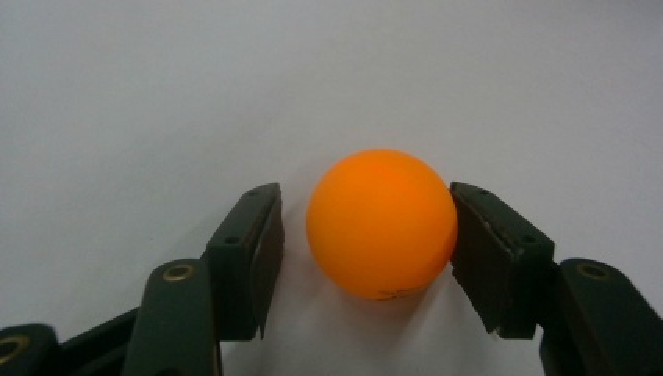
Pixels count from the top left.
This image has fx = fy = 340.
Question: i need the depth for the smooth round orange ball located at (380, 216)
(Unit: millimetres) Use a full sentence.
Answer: The smooth round orange ball located at (380, 216) appears at a camera distance of 69 mm.

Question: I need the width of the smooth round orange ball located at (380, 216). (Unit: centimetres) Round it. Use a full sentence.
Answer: A grasp on the smooth round orange ball located at (380, 216) requires a jaw opening of about 3 cm.

